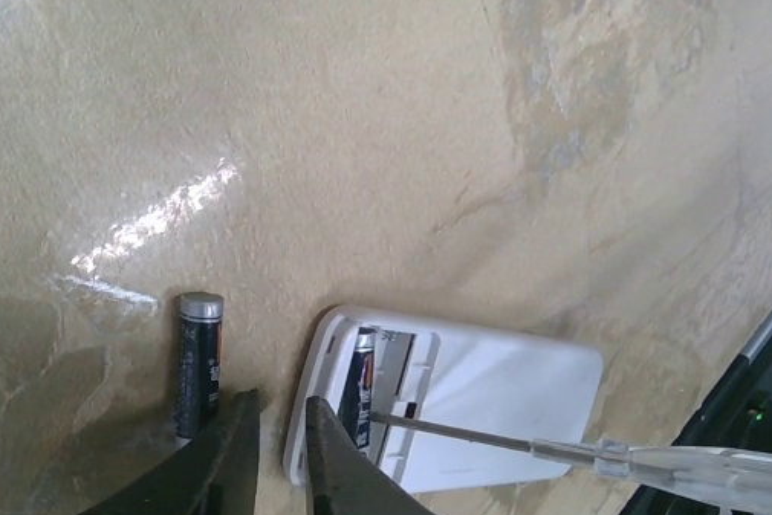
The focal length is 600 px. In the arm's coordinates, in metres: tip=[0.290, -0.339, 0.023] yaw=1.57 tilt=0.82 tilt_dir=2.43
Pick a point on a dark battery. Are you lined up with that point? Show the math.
Dark battery: at (201, 310)
Where the gripper would land, going straight down: (258, 393)
Gap right in the picture ~ -0.020 m
Gap up in the picture ~ 0.027 m
Picture right, in the arm's axes = (cos(yaw), sin(yaw)) = (cos(1.57), sin(1.57)) = (0.001, 1.000)
Picture up, in the arm's axes = (-sin(yaw), cos(yaw)) = (-1.000, 0.001)
Move = gap right * picture right + gap up * picture up = -0.020 * (0.001, 1.000) + 0.027 * (-1.000, 0.001) = (-0.027, -0.020) m
New position = tip + move = (0.290, -0.339) + (-0.027, -0.020) = (0.263, -0.359) m
Distance to move = sqrt((-0.027)**2 + (-0.020)**2) = 0.034 m
Lined up (within 0.02 m)? 0.034 >= 0.02, so no
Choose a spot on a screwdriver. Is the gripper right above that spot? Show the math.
Screwdriver: at (748, 480)
Where the gripper would land, going straight down: (258, 393)
Gap right in the picture ~ 0.068 m
Gap up in the picture ~ -0.006 m
Picture right, in the arm's axes = (cos(yaw), sin(yaw)) = (cos(1.57), sin(1.57)) = (0.001, 1.000)
Picture up, in the arm's axes = (-sin(yaw), cos(yaw)) = (-1.000, 0.001)
Move = gap right * picture right + gap up * picture up = 0.068 * (0.001, 1.000) + (-0.006) * (-1.000, 0.001) = (0.006, 0.068) m
New position = tip + move = (0.290, -0.339) + (0.006, 0.068) = (0.296, -0.271) m
Distance to move = sqrt(0.006**2 + 0.068**2) = 0.068 m
Lined up (within 0.02 m)? 0.068 >= 0.02, so no
